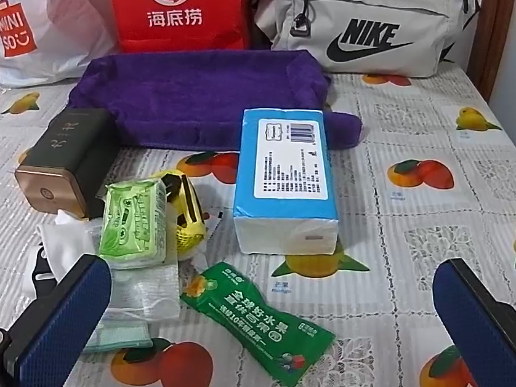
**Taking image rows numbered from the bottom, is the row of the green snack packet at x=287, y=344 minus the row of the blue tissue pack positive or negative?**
Negative.

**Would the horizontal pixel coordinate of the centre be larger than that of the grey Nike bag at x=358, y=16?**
No.

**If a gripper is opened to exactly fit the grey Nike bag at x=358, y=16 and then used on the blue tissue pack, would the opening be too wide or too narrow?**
Too wide.

